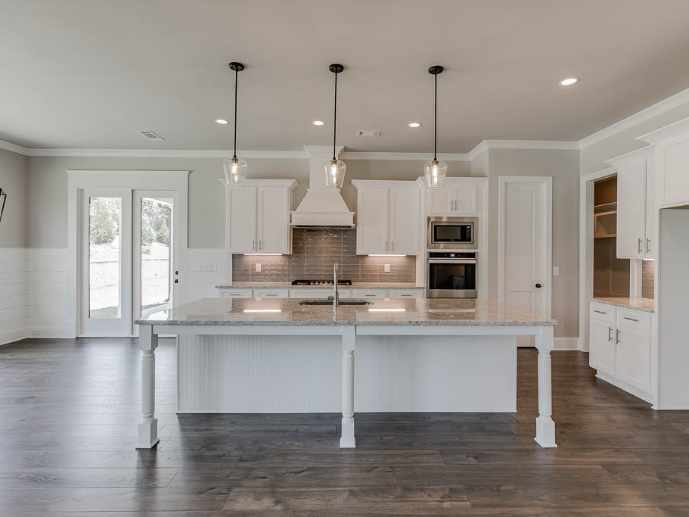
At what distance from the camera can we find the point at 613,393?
3502 millimetres

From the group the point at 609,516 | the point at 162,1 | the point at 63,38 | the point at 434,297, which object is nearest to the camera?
the point at 609,516

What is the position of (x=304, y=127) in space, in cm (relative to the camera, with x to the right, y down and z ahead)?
(-46, -149, 457)

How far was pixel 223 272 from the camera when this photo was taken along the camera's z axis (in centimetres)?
570

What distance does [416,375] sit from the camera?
302cm

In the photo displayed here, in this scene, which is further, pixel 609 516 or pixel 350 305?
pixel 350 305

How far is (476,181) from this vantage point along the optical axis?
16.6 feet

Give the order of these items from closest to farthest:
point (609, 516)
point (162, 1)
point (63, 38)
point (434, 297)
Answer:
point (609, 516) → point (162, 1) → point (63, 38) → point (434, 297)

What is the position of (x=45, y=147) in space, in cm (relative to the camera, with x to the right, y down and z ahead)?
(-413, -154, 560)

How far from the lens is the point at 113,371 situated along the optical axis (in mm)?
4155

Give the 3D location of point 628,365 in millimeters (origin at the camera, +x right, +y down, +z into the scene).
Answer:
(2502, 938, 3459)

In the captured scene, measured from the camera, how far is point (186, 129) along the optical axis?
471cm

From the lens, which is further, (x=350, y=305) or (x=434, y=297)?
(x=434, y=297)

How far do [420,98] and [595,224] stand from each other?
320 cm

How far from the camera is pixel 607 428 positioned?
9.09 ft

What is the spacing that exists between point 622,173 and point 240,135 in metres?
4.23

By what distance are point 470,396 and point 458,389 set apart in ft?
0.36

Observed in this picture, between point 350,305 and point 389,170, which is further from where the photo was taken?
point 389,170

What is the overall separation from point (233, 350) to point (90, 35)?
7.68 ft

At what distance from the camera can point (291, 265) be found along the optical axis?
5.67 meters

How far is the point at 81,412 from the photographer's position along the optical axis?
308cm

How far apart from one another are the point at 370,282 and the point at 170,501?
394 centimetres

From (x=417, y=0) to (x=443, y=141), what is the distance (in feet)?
9.53
